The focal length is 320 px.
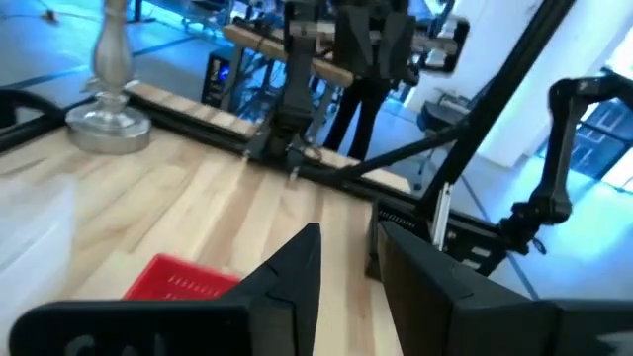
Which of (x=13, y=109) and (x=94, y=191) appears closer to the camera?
(x=94, y=191)

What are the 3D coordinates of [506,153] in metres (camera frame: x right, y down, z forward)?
(2.609, -0.383, 4.433)

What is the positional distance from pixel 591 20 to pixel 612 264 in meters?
2.685

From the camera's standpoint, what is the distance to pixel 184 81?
304.5 cm

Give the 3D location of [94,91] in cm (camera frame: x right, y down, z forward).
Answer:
(-44.6, -17.8, 62.7)

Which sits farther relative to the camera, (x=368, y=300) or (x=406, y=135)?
(x=406, y=135)

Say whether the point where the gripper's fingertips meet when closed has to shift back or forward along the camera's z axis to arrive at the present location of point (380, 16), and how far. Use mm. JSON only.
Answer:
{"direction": "forward", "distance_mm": 208}

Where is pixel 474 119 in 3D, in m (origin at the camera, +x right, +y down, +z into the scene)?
(0.300, -0.121, 0.619)

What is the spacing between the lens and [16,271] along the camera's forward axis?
0.337 m

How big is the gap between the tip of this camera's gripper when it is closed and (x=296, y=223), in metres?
0.466

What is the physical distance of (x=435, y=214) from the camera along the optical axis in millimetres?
683

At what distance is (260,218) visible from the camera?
1.805 ft

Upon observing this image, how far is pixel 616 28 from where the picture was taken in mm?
3527

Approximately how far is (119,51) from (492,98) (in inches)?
25.60

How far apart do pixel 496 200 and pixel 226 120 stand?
3488 millimetres

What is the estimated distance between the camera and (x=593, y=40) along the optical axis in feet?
11.949

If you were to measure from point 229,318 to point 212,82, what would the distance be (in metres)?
2.840

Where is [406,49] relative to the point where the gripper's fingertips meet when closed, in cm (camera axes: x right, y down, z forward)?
(7.3, -14.6, 19.8)

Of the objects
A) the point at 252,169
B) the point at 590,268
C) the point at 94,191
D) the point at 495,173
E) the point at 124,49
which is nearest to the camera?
the point at 94,191

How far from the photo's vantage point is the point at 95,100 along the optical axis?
0.611 m

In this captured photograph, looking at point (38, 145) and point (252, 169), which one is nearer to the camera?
point (38, 145)

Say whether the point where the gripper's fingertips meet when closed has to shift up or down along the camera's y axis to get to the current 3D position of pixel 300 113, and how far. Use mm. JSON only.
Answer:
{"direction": "up", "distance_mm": 153}

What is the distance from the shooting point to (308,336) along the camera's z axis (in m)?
0.074

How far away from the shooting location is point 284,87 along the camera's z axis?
619 millimetres

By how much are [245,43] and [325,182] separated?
1.401 meters

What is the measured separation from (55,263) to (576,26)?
16.340ft

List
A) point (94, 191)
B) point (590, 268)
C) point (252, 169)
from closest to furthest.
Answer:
point (94, 191), point (252, 169), point (590, 268)
